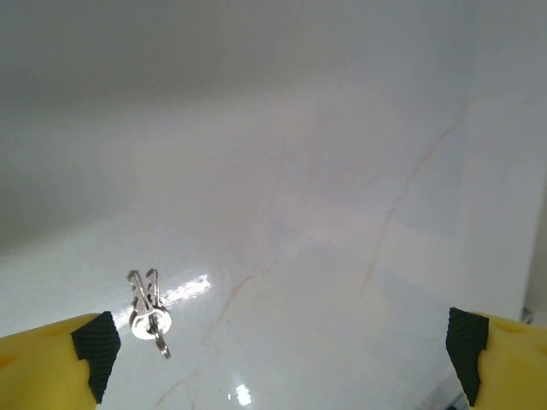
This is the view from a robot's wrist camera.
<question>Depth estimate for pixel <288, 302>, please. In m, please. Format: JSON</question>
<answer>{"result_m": 0.189}</answer>
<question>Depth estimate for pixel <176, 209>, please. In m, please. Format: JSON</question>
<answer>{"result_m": 0.138}</answer>
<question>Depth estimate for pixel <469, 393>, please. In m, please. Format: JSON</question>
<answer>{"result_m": 0.084}</answer>
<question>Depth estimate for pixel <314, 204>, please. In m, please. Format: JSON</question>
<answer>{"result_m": 0.183}</answer>
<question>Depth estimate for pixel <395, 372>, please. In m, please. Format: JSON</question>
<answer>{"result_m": 0.284}</answer>
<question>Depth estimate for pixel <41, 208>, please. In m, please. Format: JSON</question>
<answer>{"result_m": 0.111}</answer>
